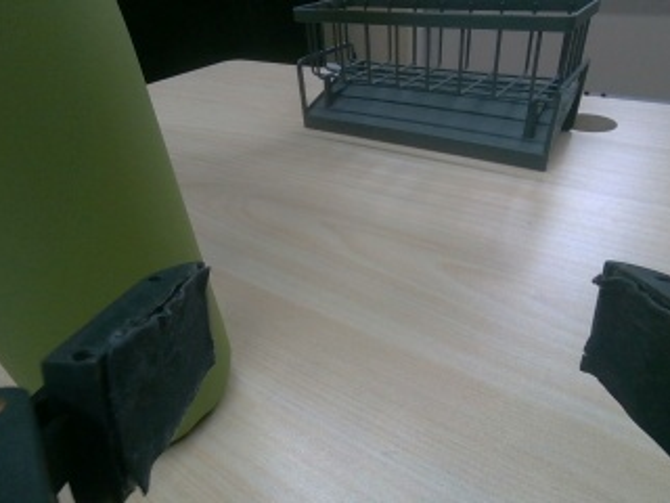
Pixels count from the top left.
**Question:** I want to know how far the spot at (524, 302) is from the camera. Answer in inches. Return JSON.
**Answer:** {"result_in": 9}

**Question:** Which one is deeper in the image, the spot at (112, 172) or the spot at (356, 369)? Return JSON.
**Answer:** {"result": "spot at (356, 369)"}

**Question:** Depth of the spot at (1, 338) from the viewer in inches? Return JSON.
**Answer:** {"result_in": 5}

